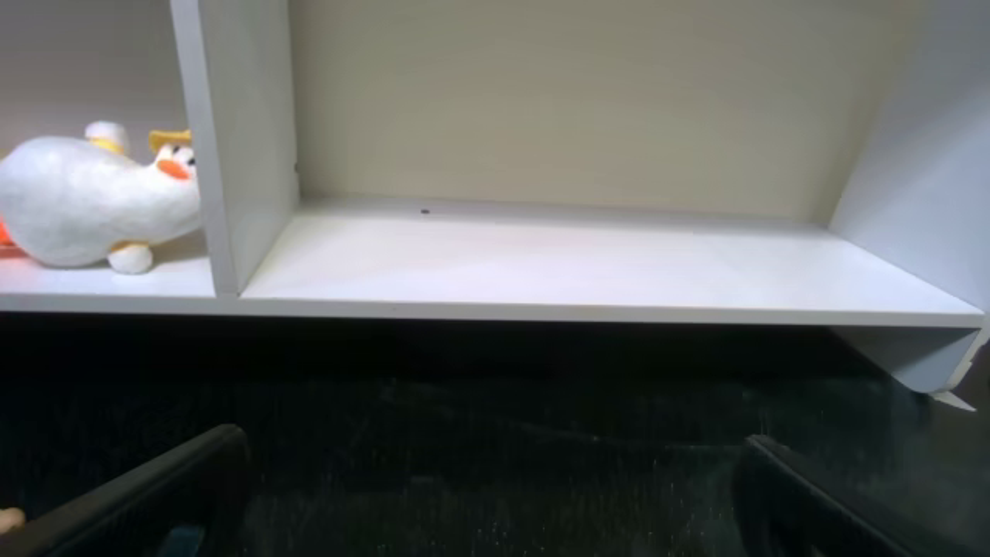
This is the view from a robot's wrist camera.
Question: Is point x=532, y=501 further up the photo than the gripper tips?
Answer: no

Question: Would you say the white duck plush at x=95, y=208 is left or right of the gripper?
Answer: left

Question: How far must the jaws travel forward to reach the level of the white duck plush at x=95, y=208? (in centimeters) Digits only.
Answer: 19.5

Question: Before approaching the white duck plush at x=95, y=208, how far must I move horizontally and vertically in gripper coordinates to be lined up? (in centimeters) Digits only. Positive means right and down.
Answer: -23.0, 2.4

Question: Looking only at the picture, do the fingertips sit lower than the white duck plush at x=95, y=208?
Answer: yes

